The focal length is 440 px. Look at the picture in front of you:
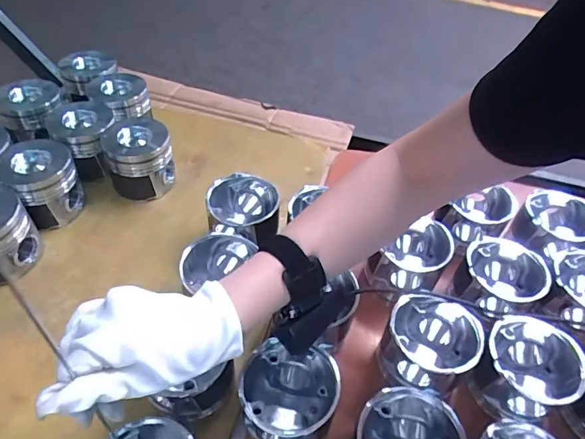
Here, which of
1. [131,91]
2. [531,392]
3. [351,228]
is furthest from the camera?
[131,91]

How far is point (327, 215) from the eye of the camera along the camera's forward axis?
1.268 ft

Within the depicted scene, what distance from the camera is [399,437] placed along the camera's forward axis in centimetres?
43.4

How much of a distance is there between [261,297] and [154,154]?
0.347 metres

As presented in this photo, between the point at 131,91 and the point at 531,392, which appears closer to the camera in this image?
the point at 531,392

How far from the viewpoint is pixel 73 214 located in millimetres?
627

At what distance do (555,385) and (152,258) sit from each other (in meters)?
0.509

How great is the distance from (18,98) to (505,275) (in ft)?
2.433

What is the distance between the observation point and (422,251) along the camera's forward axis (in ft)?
1.881

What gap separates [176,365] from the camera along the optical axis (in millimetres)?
322

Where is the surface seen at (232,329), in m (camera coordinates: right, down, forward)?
(-0.046, 0.085, 0.344)

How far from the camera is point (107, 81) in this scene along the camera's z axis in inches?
27.87

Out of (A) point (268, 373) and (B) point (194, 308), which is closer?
(B) point (194, 308)

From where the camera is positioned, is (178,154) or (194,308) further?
(178,154)

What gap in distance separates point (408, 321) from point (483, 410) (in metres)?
0.124

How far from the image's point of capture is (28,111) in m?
0.658

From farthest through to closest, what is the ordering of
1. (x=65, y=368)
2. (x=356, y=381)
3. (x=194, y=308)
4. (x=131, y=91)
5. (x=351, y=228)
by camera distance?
(x=131, y=91) > (x=356, y=381) > (x=351, y=228) > (x=194, y=308) > (x=65, y=368)

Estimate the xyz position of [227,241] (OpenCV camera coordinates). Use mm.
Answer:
(-78, 26, 529)

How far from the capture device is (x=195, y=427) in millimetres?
456

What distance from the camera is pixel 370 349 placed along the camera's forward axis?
0.545 m

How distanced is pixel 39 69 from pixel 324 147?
61.6 centimetres

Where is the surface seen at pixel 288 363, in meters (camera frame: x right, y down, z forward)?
(-0.004, 0.143, 0.444)

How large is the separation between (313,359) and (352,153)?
421mm
